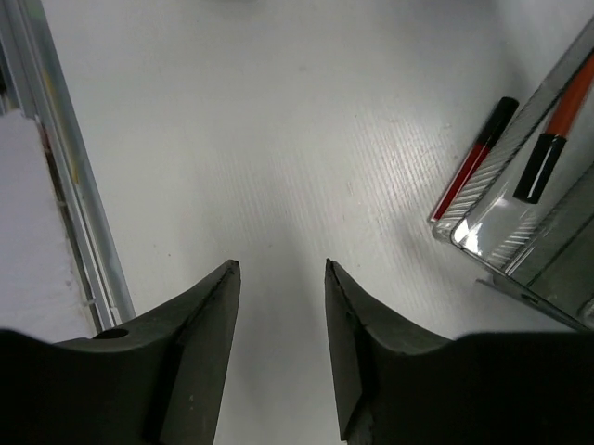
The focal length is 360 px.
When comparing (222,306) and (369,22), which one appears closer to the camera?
(222,306)

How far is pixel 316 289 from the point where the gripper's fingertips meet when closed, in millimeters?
148

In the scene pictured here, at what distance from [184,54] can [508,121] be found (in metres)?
0.261

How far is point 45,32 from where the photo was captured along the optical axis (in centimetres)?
32.6

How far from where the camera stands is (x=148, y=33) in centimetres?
30.9

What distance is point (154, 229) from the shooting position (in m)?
0.311

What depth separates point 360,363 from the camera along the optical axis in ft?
0.230

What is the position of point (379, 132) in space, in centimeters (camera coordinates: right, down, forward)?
(6.3, -7.5, 28.2)

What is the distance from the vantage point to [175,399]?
0.233ft

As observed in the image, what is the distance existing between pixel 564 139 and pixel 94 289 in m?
0.367

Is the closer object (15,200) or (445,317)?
(445,317)

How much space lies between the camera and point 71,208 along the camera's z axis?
1.067 ft

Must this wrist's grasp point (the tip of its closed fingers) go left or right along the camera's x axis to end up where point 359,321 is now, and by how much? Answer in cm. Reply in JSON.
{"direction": "right", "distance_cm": 2.1}

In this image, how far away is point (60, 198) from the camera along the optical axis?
325mm

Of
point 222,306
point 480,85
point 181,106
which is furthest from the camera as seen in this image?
point 181,106

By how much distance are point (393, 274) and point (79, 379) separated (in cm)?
25.9

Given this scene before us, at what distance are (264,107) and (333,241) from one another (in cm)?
12.3

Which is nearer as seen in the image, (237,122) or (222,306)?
(222,306)

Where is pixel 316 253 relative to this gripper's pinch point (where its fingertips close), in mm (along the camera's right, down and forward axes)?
(22, 4, 142)

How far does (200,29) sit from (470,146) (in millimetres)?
238

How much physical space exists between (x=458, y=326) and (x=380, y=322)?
22.3 centimetres

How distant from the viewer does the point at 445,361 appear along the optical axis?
1.53 inches

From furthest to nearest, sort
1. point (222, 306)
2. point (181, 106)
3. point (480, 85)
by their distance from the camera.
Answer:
point (181, 106)
point (480, 85)
point (222, 306)

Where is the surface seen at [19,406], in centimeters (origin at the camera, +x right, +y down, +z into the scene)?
(-2.8, 1.8, 3.6)

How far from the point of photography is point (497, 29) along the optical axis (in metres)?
0.267

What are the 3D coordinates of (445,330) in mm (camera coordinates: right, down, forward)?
(114, 79, 277)

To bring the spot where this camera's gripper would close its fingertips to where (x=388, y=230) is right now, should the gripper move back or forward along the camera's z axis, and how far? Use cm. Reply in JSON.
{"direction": "forward", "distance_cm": 13.3}
